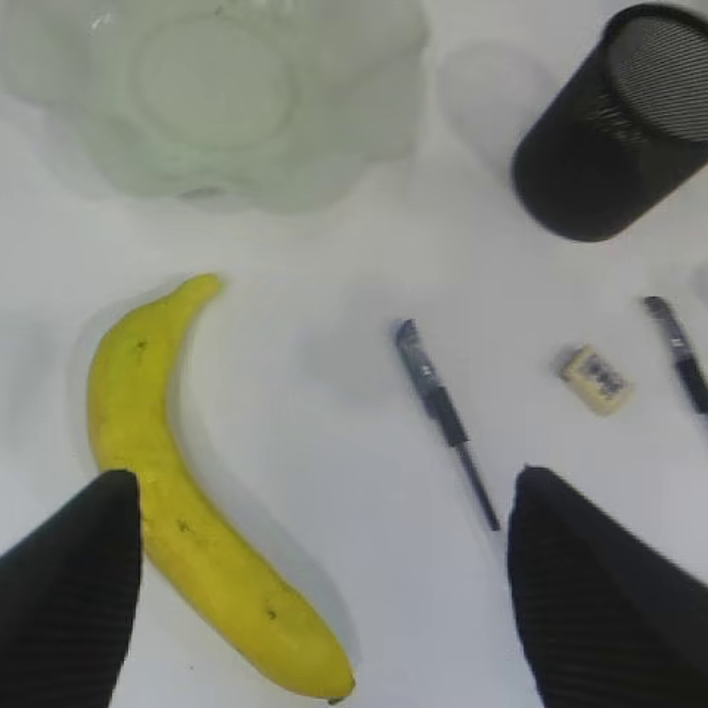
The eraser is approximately 1.0 inches in width.
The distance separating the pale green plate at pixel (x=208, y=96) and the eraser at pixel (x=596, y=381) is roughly 10.3 inches.
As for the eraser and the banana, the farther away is the eraser.
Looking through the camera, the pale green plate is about 15.9 inches away.
